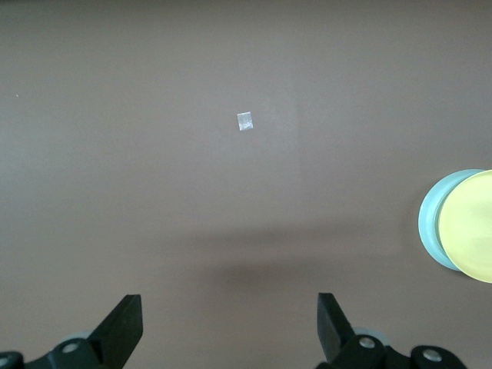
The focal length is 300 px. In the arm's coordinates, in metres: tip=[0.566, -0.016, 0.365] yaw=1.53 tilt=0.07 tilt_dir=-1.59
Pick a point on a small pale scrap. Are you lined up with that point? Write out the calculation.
Small pale scrap: pixel (246, 121)
Going straight down, the gripper lands at: (256, 204)
Offset right in the picture ≈ -0.016 m
Offset up in the picture ≈ 0.145 m
Picture right, in the arm's axes = (cos(yaw), sin(yaw)) = (cos(1.53), sin(1.53)) = (0.041, 0.999)
Picture up, in the arm's axes = (-sin(yaw), cos(yaw)) = (-0.999, 0.041)
Move = offset right × picture right + offset up × picture up = -0.016 × (0.041, 0.999) + 0.145 × (-0.999, 0.041) = (-0.146, -0.010) m
New position = tip + move = (0.566, -0.016) + (-0.146, -0.010) = (0.420, -0.026) m
Length of the move = √((-0.146)² + (-0.010)²) = 0.146 m
Lined up (within 0.02 m)? 0.146 ≥ 0.02, so no
